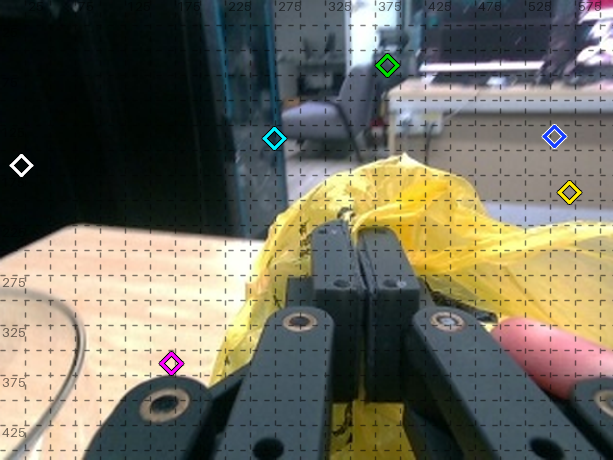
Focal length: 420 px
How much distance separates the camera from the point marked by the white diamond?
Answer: Maybe 1.28 m.
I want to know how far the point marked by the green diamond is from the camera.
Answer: Roughly 3.32 m.
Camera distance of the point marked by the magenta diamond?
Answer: 0.39 m from the camera.
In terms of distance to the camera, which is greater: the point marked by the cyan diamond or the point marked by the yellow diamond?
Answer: The more distant is the point marked by the cyan diamond.
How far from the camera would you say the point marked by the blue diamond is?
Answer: I'd estimate 1.40 m.
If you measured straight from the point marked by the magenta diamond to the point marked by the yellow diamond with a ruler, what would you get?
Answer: I get 1.54 m.
